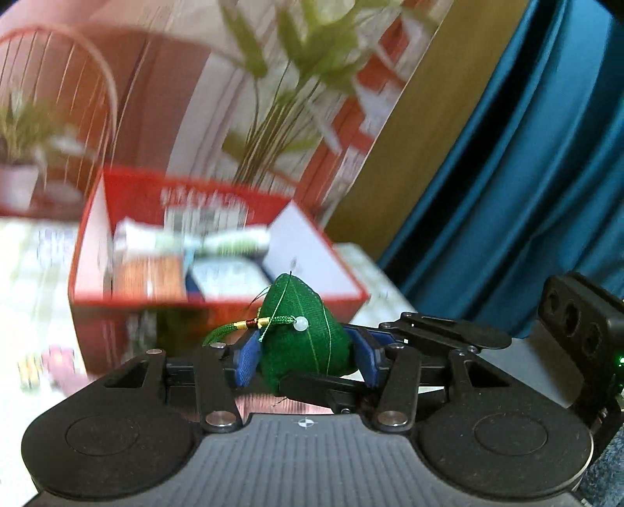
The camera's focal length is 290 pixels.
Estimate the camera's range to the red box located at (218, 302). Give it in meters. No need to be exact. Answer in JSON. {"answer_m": 0.22}
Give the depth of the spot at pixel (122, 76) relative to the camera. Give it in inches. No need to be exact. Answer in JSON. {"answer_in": 12}
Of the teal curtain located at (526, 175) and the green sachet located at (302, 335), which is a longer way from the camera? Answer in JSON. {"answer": "teal curtain"}
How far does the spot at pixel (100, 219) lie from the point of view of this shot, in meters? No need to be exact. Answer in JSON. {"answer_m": 0.28}
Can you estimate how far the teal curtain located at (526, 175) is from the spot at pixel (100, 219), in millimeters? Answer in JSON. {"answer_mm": 701}
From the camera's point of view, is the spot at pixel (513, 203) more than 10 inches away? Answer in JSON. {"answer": true}
